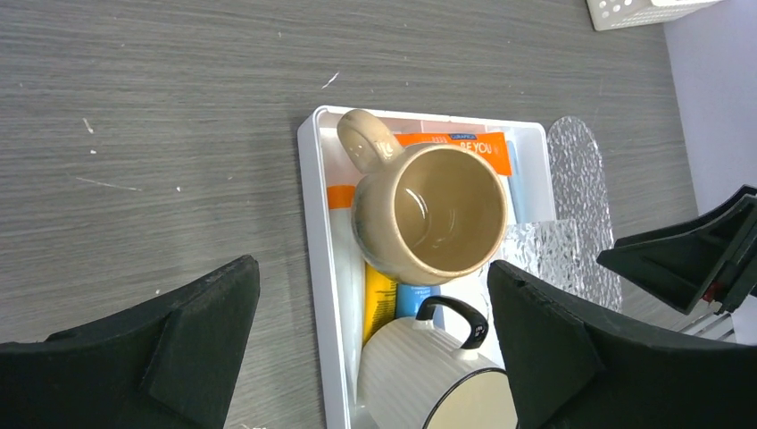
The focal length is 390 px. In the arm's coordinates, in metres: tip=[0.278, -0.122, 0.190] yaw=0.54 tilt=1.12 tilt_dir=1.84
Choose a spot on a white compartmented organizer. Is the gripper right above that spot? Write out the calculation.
White compartmented organizer: at (327, 169)
Where the gripper would land: (265, 275)
Offset right in the picture ≈ 0.041 m
Offset up in the picture ≈ 0.086 m
Picture right, in the arm's axes = (cos(yaw), sin(yaw)) = (cos(0.54), sin(0.54)) = (0.858, 0.514)
Picture up, in the arm's axes = (-sin(yaw), cos(yaw)) = (-0.514, 0.858)
Move = offset right × picture right + offset up × picture up = 0.041 × (0.858, 0.514) + 0.086 × (-0.514, 0.858) = (-0.009, 0.095) m
Target = tip + move = (0.278, -0.122) + (-0.009, 0.095) = (0.269, -0.027) m
Distance to move = √((-0.009)² + 0.095²) = 0.095 m
Lined up (within 0.02 m)? 0.095 ≥ 0.02, so no
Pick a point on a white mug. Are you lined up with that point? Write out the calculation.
White mug: at (432, 386)
Where the gripper would land: (265, 275)
Offset right in the picture ≈ 0.081 m
Offset up in the picture ≈ -0.069 m
Picture right, in the arm's axes = (cos(yaw), sin(yaw)) = (cos(0.54), sin(0.54)) = (0.858, 0.514)
Picture up, in the arm's axes = (-sin(yaw), cos(yaw)) = (-0.514, 0.858)
Move = offset right × picture right + offset up × picture up = 0.081 × (0.858, 0.514) + (-0.069) × (-0.514, 0.858) = (0.105, -0.018) m
Target = tip + move = (0.278, -0.122) + (0.105, -0.018) = (0.383, -0.140) m
Distance to move = √(0.105² + (-0.018)²) = 0.107 m
Lined up (within 0.02 m)? 0.107 ≥ 0.02, so no
